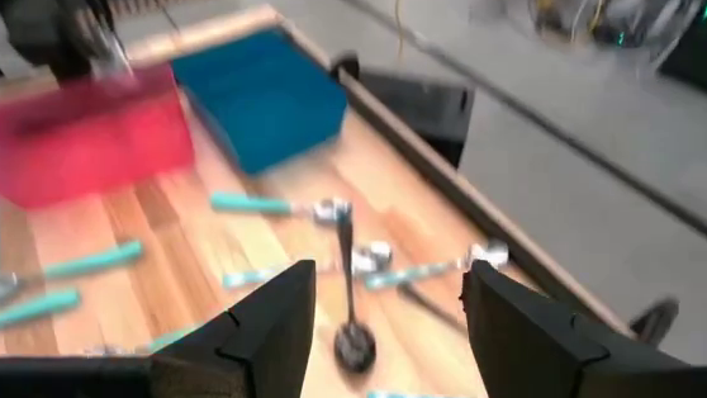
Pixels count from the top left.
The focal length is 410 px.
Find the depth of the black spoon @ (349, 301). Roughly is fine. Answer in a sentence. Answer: The range from the camera to the black spoon @ (349, 301) is 47 cm.
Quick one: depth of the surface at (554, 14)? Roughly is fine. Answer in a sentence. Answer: Relative to the camera, the surface at (554, 14) sits at a depth of 261 cm.
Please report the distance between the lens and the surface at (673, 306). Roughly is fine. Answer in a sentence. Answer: Looking through the camera, the surface at (673, 306) is about 43 cm away.
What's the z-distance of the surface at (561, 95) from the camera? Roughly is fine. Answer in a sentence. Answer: From the lens, the surface at (561, 95) is about 220 cm away.
